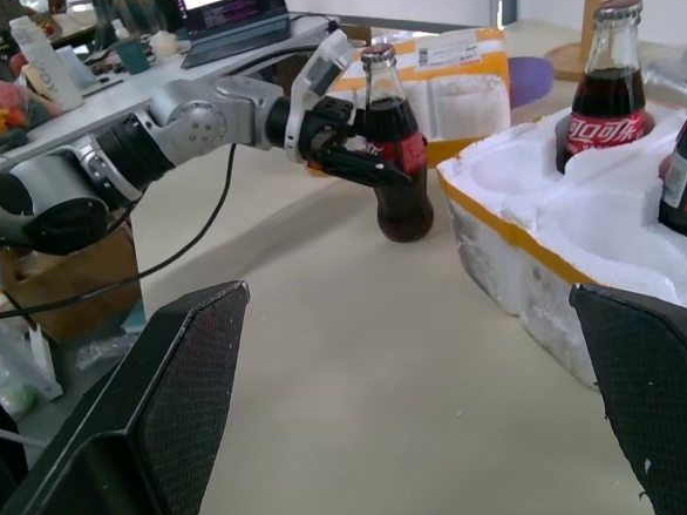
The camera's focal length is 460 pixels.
Could you estimate how far point (524, 331) is from the camera (millimetres)? Reply in plain English.
About 331 mm from the camera.
Say the depth of point (249, 124). Report lengths in millimetres. Reply in plain English.
It's roughly 409 mm from the lens.
Please determine how far apart point (524, 331) and point (389, 93) are. Report lengths in millimetres. Reply in plain English.
Approximately 212 mm.
How far does point (544, 319) sit from point (249, 124) (millimetres)? Reply in plain English.
I get 287 mm.
Depth of point (544, 319) from the viewer (millimetres)? Reply in plain English.
The camera is 298 mm from point (544, 319).
